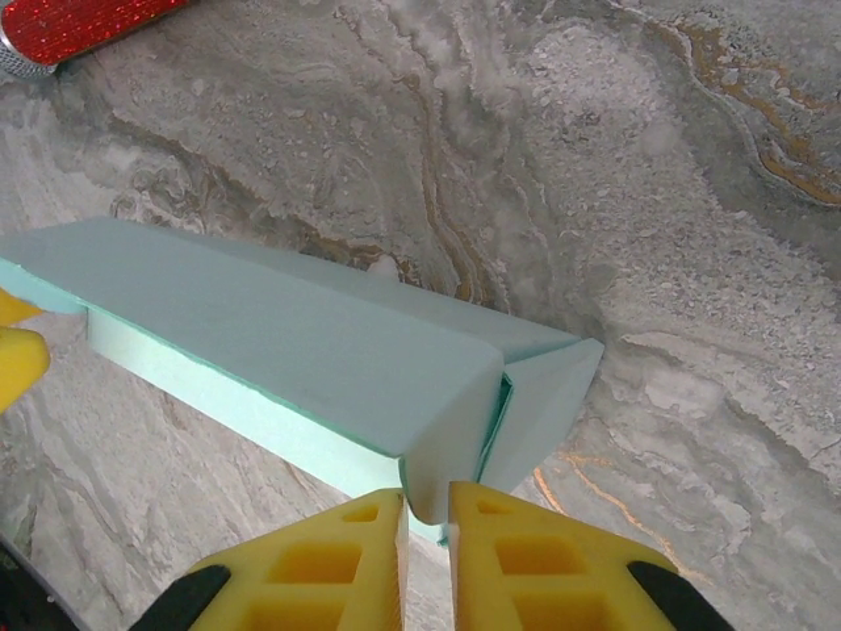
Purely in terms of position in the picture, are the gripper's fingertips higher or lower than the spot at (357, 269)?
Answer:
lower
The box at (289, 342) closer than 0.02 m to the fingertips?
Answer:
no
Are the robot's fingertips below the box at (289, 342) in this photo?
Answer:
yes
